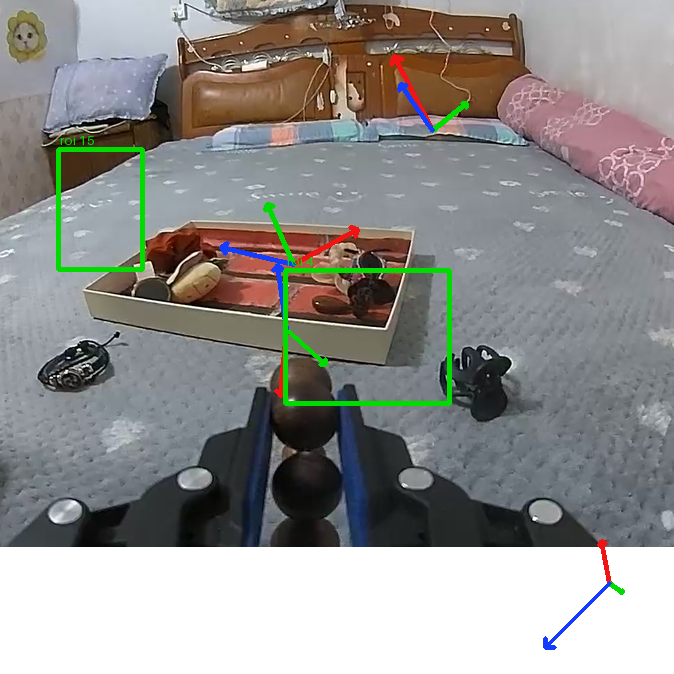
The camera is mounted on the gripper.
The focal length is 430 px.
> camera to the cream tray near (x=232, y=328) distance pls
Approx. 36.7 cm
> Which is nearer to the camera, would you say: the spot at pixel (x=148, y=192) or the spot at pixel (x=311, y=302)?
The spot at pixel (x=311, y=302)
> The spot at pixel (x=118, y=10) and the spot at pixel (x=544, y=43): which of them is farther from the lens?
The spot at pixel (x=118, y=10)
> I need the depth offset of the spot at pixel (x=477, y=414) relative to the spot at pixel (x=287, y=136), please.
Approx. -134.8 cm
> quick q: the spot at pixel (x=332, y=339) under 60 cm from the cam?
Yep
